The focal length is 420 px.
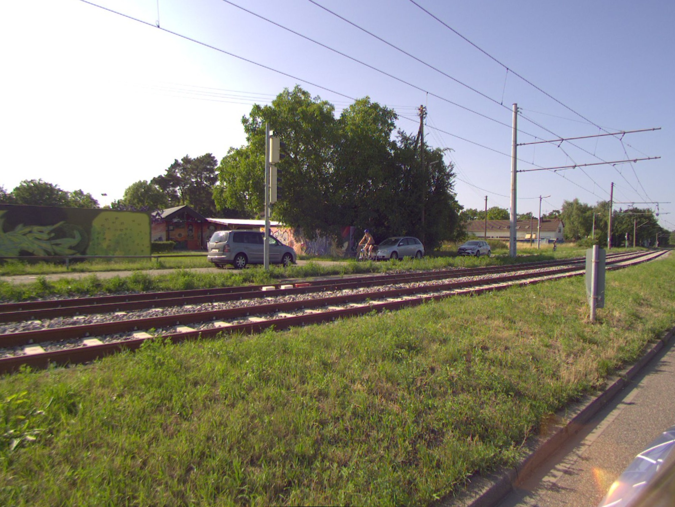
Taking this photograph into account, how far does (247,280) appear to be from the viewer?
12704mm

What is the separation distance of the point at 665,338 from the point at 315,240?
25068mm

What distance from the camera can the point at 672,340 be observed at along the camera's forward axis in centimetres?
742

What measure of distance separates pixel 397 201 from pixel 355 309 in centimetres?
2580

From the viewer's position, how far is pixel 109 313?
23.1 feet

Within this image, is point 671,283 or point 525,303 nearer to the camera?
point 525,303

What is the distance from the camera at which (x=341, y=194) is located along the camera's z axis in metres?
31.2

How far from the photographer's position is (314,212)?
3437 cm

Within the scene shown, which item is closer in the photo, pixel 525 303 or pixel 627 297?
pixel 525 303

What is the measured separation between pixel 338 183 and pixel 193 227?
78.8 feet

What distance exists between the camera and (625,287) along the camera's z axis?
1130cm

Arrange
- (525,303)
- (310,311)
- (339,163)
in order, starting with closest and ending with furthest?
(525,303), (310,311), (339,163)

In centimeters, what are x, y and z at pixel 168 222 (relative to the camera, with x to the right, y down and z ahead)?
(-1948, -337, 4717)

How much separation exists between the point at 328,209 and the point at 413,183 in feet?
23.1

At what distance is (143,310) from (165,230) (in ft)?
137

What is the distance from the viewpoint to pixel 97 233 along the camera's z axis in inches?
897

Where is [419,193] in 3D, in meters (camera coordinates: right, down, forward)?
(6.20, -4.39, 32.38)

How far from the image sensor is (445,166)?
34467 mm

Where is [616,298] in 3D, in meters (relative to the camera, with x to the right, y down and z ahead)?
(5.89, 0.92, 9.24)

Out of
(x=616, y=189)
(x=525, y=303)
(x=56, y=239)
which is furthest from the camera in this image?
(x=616, y=189)

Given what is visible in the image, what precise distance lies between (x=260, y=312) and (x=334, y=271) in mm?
7879

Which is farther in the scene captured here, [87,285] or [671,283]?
[671,283]

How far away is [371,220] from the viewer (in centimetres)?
3487
